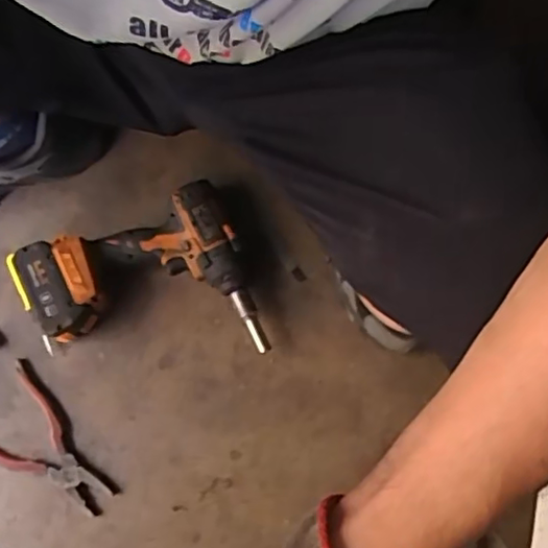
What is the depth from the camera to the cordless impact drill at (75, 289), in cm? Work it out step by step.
Edges: (5, 266), (242, 267)
Physical size across the line of sight ≈ 27.2 cm
Size in the image = sqrt((242 - 5)^2 + (267 - 266)^2) = 237 px
Focal length ≈ 630 px
Distance = focal length * physical size / size in the image = 630 * 27.2 / 237 = 72.3 cm
